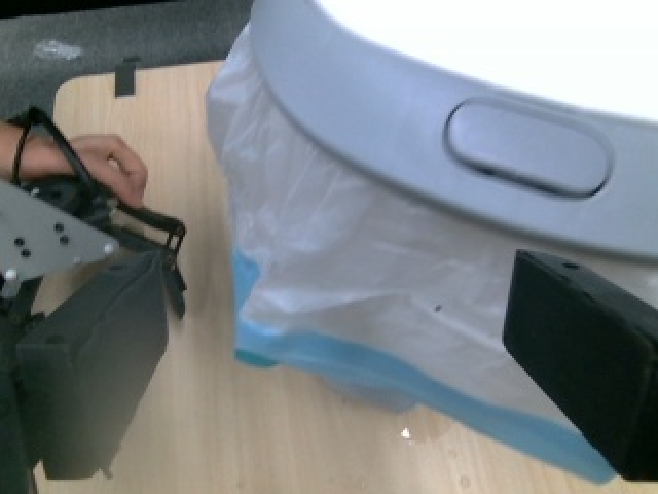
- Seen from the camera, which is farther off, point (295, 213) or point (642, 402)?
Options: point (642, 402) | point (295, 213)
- point (295, 213)
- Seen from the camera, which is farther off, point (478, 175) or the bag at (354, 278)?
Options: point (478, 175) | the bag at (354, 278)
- the bag at (354, 278)
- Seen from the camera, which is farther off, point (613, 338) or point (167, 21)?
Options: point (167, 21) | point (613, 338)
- point (167, 21)
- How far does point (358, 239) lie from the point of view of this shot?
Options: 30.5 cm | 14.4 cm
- 14.4 cm
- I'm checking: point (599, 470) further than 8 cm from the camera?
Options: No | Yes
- Yes
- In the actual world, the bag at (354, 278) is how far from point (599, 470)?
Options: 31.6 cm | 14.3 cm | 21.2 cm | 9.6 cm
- 9.6 cm
